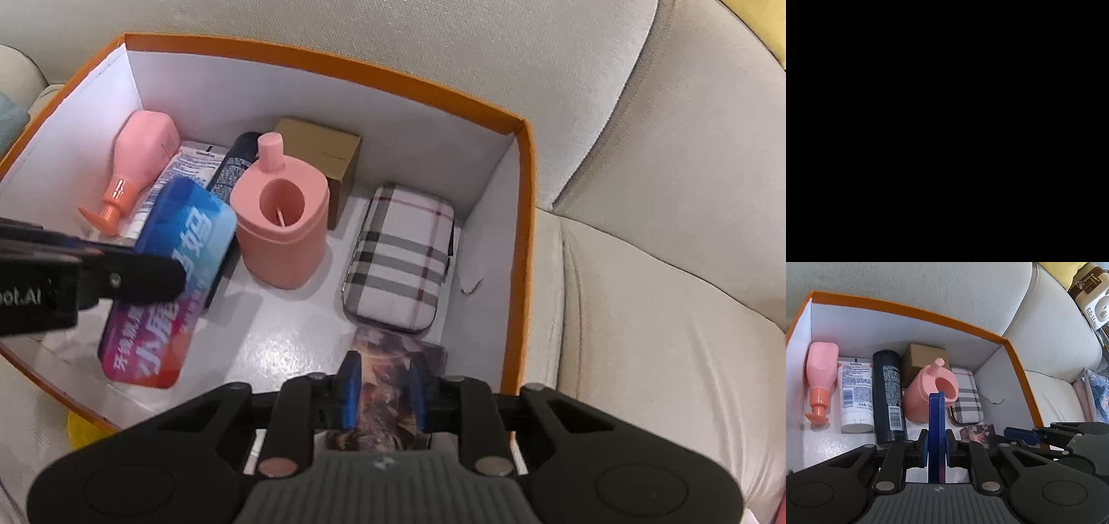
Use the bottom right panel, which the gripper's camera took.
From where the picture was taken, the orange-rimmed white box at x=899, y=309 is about 189 millimeters away.
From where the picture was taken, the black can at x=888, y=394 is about 213 millimeters away.
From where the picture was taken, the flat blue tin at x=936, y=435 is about 128 millimeters away.
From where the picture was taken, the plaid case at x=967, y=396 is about 296 millimeters away.
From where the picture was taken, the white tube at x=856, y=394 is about 194 millimeters away.
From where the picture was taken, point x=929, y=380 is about 213 millimeters away.
